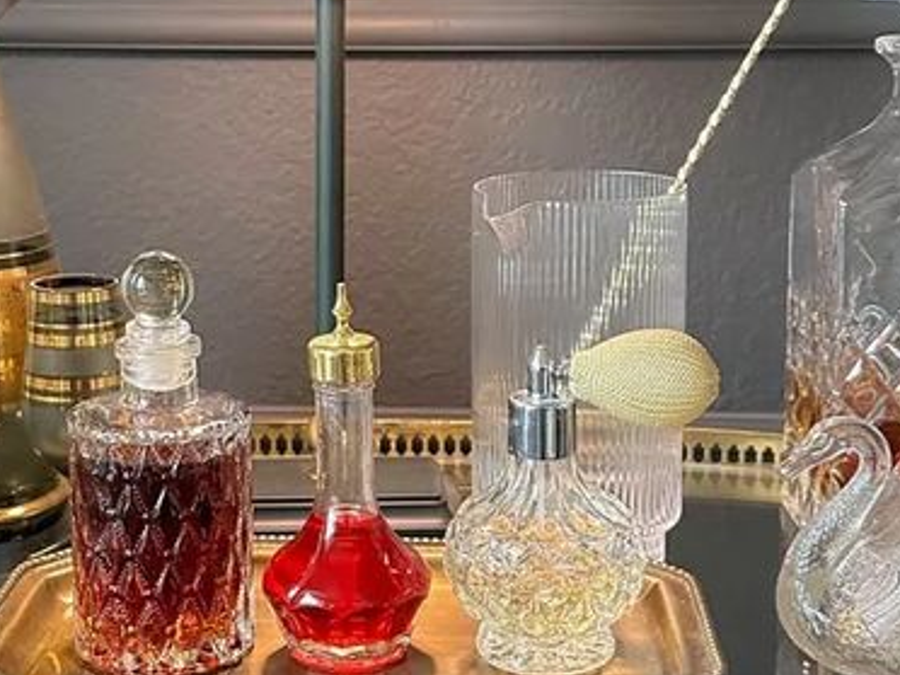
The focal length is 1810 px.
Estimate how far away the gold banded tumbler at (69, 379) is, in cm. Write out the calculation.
Endpoints: (77, 274), (64, 472)
True size ~ 8.2 cm
Apparent size = sqrt((77 - 64)**2 + (472 - 274)**2) = 198 px
Depth = focal length * true size / apparent size = 1810 * 8.2 / 198 = 75.0 cm
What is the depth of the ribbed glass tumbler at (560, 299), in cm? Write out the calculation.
Endpoints: (660, 173), (660, 565)
True size ~ 16.4 cm
Apparent size = 565 - 173 = 392 px
Depth = focal length * true size / apparent size = 1810 * 16.4 / 392 = 75.7 cm
